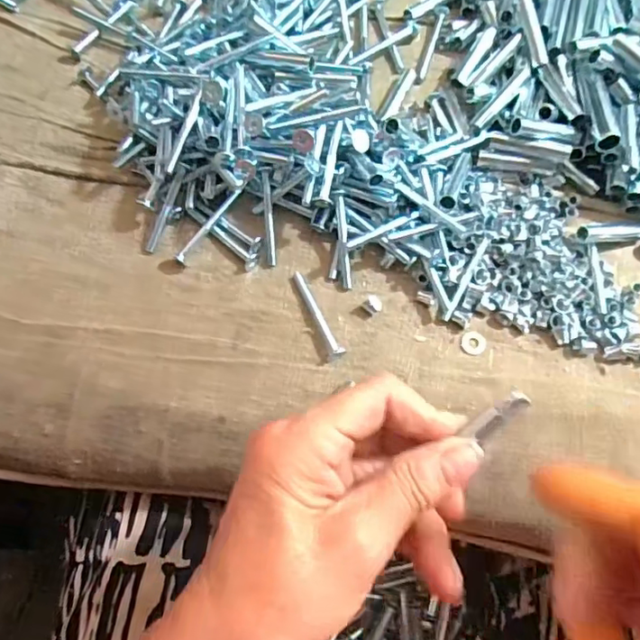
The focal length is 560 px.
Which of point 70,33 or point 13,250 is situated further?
point 70,33

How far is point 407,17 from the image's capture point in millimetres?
378

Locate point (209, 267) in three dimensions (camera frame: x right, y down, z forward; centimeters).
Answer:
(-6.4, -3.1, 32.5)

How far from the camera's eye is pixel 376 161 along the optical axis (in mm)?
312

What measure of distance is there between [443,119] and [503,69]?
5.4cm

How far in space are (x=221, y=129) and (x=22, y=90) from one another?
14.8 centimetres

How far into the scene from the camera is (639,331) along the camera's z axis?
30.5 cm

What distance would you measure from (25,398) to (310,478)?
0.182 metres

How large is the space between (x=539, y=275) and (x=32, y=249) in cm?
28.7

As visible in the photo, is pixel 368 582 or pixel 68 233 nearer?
pixel 368 582

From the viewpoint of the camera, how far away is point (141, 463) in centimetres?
30.3

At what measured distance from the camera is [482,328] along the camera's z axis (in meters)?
0.312

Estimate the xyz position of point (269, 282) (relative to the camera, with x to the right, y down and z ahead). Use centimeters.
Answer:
(-3.0, -2.2, 32.3)

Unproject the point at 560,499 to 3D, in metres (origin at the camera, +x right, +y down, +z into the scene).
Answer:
(0.080, 0.060, 0.185)

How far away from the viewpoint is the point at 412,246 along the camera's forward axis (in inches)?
12.27

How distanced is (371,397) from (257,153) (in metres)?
0.166

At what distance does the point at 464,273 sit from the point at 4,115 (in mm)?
298

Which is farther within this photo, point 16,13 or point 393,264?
point 16,13

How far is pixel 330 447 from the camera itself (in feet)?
0.660

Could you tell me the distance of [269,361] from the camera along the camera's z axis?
304mm

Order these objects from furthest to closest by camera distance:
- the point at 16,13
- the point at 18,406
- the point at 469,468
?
the point at 16,13 > the point at 18,406 > the point at 469,468

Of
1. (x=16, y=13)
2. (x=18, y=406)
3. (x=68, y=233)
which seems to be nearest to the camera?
(x=18, y=406)

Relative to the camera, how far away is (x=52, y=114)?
13.81 inches
